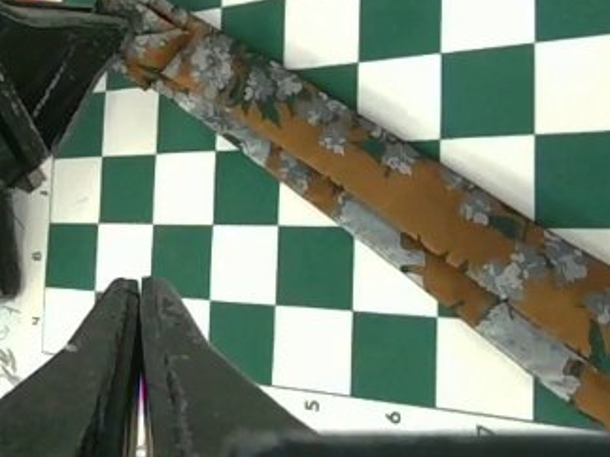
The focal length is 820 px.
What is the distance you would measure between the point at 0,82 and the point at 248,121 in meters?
0.12

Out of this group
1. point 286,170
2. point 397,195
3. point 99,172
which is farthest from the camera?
point 99,172

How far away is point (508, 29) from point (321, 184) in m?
0.10

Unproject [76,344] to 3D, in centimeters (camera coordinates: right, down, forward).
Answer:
(-3.1, 1.6, 10.7)

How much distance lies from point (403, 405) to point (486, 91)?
0.13 metres

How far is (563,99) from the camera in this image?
0.34 metres

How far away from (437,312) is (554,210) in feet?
0.20

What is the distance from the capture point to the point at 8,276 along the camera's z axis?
17.56 inches

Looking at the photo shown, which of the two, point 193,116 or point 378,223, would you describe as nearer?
point 378,223

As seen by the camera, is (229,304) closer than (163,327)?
No

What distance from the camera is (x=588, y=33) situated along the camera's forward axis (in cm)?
33.7

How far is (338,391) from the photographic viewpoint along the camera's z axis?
37.0 centimetres

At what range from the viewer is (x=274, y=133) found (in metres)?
0.38

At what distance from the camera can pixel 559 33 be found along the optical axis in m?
0.34

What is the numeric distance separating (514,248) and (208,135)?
158 mm

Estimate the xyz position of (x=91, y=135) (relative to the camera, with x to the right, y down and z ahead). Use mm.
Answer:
(-119, -52, 444)

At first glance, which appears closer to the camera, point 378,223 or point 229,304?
point 378,223

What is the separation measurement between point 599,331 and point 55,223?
28.2 cm

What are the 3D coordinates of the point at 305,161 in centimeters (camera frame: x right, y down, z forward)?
(-0.1, -3.0, 37.1)

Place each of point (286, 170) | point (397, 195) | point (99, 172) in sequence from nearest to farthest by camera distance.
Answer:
point (397, 195)
point (286, 170)
point (99, 172)

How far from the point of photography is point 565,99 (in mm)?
339

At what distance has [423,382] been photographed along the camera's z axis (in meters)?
0.35

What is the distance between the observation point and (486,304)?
33.9 centimetres
